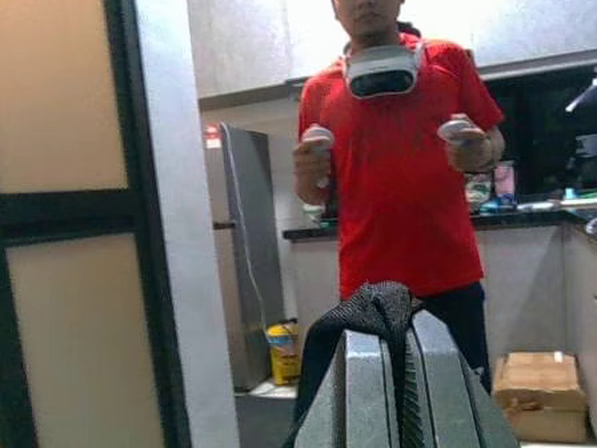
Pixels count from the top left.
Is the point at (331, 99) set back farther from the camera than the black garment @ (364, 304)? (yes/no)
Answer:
Yes.
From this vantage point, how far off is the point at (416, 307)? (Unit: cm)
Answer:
Approx. 10.9 centimetres.
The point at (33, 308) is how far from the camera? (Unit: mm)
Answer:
Approx. 945 millimetres.
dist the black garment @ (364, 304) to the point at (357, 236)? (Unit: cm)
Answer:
Approx. 113.4 centimetres.
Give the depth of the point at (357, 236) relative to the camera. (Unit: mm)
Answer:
Approx. 1234 millimetres.
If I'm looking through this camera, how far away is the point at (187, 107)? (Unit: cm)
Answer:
Approx. 133.8 centimetres.
